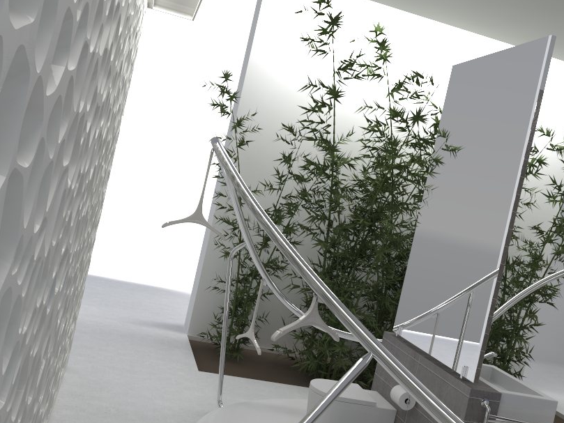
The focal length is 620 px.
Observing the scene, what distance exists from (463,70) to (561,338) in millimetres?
8249

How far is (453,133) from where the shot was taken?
426cm

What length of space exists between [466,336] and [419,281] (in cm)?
73

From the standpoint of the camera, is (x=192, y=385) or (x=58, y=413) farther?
(x=192, y=385)

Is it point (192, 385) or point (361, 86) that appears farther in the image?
point (361, 86)

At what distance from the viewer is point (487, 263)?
11.7 ft

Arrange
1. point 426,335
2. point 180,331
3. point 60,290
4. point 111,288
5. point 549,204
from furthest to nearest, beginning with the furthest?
1. point 111,288
2. point 549,204
3. point 180,331
4. point 426,335
5. point 60,290

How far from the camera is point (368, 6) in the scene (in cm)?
739

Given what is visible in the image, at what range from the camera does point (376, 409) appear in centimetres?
410

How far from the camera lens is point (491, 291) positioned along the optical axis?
346 cm

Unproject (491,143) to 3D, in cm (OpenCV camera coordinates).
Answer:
(128, -42, 378)

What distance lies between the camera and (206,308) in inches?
283

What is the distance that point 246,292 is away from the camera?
678cm

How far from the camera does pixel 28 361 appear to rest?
1.84m

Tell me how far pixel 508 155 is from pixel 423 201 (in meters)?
0.98

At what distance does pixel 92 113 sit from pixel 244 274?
4.99 meters

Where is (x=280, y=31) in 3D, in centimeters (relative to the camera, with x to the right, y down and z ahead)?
(-2, -210, 716)

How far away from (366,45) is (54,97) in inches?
262

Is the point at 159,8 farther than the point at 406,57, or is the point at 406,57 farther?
the point at 406,57

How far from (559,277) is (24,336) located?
534cm

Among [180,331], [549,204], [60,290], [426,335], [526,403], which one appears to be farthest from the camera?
[549,204]

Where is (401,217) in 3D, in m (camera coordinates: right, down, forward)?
(1.49, 0.07, 7.69)

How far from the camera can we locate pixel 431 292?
409 centimetres
